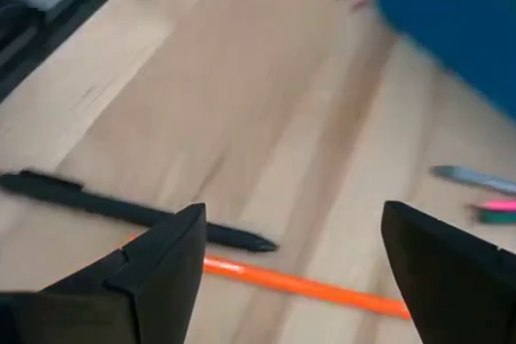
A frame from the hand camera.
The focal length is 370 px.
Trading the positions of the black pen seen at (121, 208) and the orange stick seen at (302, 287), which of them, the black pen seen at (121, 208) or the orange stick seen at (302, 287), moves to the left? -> the orange stick
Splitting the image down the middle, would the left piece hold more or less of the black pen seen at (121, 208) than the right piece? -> more
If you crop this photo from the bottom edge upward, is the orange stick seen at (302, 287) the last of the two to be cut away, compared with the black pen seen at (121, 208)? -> no
